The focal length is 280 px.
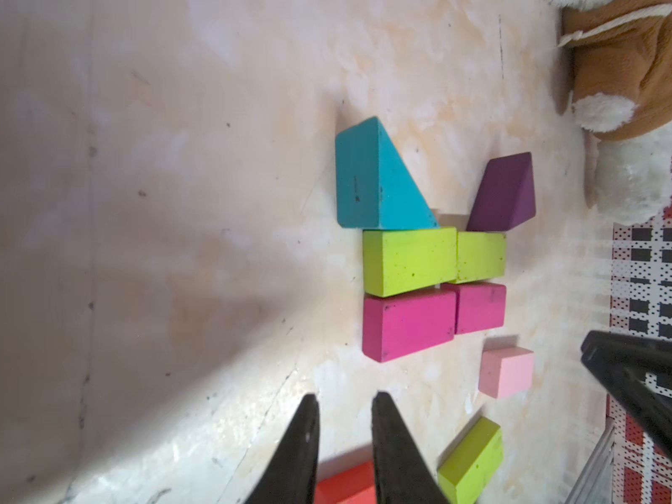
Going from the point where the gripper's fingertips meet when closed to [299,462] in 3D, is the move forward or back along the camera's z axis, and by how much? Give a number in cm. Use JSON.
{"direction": "back", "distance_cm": 2.9}

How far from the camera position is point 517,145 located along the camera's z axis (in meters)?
0.232

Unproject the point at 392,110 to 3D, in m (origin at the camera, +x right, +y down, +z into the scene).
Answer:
(0.030, -0.071, 0.150)

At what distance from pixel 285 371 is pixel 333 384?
28 mm

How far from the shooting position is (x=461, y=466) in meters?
0.192

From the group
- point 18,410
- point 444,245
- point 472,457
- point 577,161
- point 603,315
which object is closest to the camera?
point 18,410

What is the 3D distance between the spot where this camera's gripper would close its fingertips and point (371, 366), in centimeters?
6.0

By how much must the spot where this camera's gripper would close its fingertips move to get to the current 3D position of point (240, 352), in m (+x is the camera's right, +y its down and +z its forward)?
(-0.040, -0.013, 0.017)

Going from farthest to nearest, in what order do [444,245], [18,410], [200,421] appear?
[444,245]
[200,421]
[18,410]

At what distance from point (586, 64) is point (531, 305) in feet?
0.724

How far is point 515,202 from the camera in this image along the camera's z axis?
0.178 meters

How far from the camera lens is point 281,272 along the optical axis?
0.120m

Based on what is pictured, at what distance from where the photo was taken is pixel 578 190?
325 mm

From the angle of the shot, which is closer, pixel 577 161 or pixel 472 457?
pixel 472 457

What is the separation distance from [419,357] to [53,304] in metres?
0.168

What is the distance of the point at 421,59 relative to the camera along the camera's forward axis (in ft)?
0.527

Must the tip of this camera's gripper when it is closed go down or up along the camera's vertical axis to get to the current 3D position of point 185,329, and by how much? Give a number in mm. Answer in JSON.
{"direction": "up", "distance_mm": 24}

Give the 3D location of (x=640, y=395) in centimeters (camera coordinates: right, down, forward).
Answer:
(15.2, 6.7, 13.7)

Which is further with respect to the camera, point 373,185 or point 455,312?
point 455,312

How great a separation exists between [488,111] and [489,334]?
6.30 inches

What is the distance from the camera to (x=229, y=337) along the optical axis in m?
0.110

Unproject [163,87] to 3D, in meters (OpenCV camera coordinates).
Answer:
(-0.056, -0.050, 0.093)

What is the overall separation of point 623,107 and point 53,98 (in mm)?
368

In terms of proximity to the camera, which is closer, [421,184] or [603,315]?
[421,184]

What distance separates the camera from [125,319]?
0.301 feet

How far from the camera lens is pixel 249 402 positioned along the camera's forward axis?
0.116m

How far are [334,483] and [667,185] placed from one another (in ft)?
1.378
